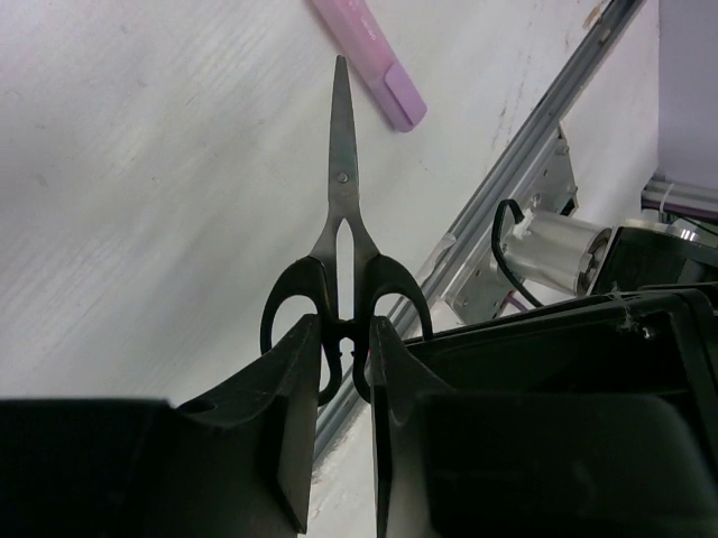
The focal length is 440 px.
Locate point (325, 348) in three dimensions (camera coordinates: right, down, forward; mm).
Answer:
(-12, 24, 145)

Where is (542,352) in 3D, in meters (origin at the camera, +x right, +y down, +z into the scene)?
(0.054, 0.023, 0.131)

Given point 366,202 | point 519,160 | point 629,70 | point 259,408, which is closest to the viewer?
point 259,408

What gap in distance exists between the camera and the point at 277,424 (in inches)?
2.61

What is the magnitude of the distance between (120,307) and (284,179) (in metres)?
0.105

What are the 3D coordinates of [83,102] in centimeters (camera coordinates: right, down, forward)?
(-10.9, -6.7, 16.9)

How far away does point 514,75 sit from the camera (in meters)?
0.349

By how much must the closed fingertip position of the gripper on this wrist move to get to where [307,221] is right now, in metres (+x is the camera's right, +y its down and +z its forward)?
(-0.027, -0.048, 0.114)

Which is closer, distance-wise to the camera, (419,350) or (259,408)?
(259,408)

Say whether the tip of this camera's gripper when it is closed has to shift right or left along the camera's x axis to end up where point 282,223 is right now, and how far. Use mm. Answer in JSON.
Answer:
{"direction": "left", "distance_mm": 40}

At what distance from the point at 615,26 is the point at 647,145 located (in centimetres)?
20.9

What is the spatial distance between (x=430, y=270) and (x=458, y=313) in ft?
0.187

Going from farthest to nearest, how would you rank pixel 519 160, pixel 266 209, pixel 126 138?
pixel 519 160 → pixel 266 209 → pixel 126 138

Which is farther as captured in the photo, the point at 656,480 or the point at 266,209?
the point at 266,209

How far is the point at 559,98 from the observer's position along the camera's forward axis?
0.405 m

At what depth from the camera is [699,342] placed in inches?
4.46

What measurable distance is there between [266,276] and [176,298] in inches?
2.06

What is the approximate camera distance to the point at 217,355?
25.3 cm

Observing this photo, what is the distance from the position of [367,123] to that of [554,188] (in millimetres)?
252

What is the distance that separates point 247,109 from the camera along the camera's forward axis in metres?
0.214

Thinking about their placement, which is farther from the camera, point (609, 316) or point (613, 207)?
point (613, 207)

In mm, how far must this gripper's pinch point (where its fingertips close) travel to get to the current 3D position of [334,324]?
5

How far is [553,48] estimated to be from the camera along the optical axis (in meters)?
0.373

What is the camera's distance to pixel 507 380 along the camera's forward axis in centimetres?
13.5

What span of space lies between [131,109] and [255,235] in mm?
86

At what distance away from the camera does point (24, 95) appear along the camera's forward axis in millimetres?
157

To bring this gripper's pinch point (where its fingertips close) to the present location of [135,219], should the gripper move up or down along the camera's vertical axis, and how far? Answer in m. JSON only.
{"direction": "up", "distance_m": 0.042}
